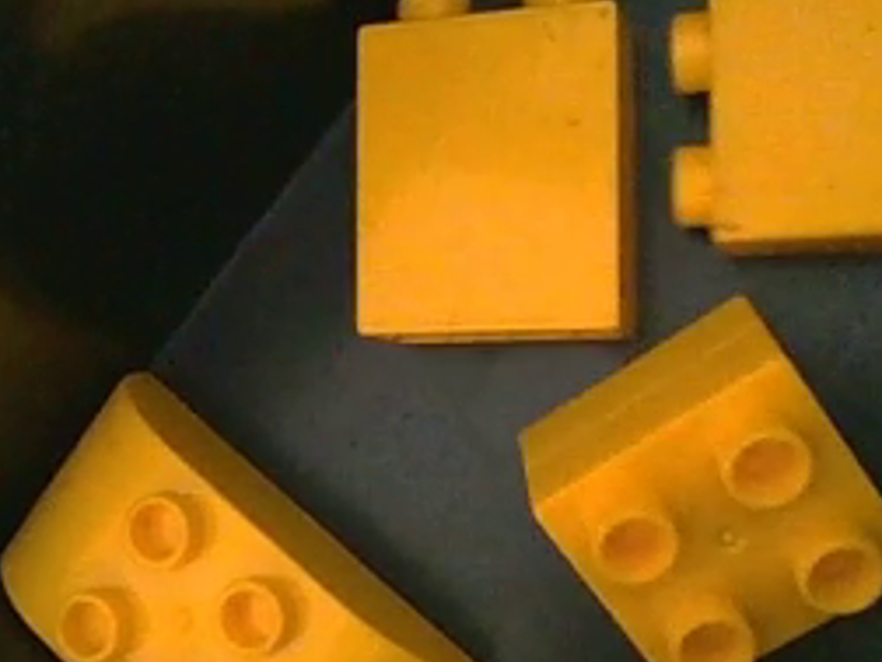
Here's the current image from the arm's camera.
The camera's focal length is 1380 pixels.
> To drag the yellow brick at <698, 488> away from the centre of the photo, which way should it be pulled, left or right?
Right
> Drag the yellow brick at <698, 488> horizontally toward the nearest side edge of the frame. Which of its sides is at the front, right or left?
Right
